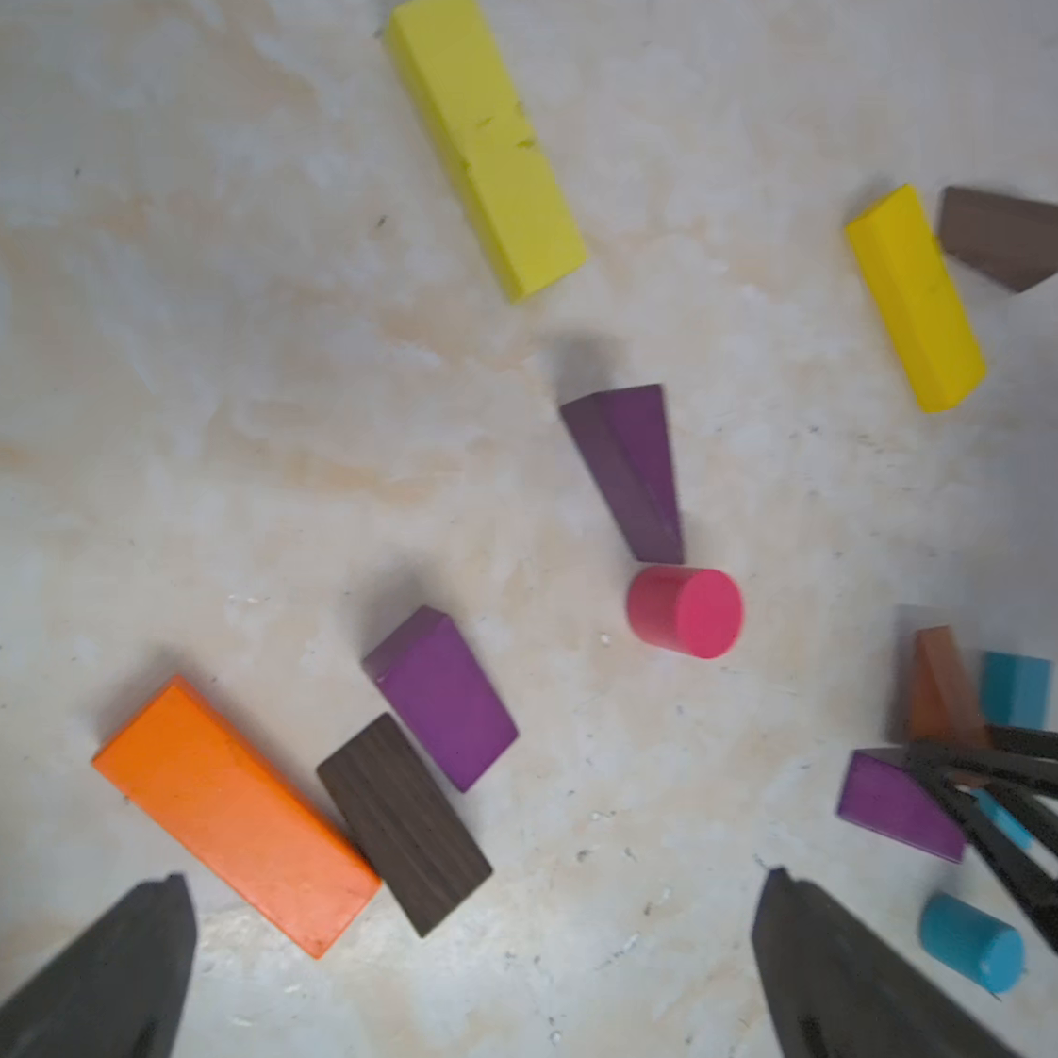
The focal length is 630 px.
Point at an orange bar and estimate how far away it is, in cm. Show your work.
Location: (180, 761)
Endpoints: (134, 718), (345, 926)
Apparent span = √((345 - 134)² + (926 - 718)²) = 296 px
Real span ≈ 8.8 cm
Depth = focal length · real span / apparent span = 630 · 8.8 / 296 = 18.7 cm
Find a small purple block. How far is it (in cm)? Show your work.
Location: (425, 670)
Endpoints: (407, 726), (482, 669)
Apparent span = √((482 - 407)² + (726 - 669)²) = 94 px
Real span ≈ 2.9 cm
Depth = focal length · real span / apparent span = 630 · 2.9 / 94 = 19.4 cm
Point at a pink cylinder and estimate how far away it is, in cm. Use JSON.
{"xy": [683, 604], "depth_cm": 21.7}
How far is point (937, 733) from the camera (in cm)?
28.4
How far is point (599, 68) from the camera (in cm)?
23.3
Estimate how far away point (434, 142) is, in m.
0.21
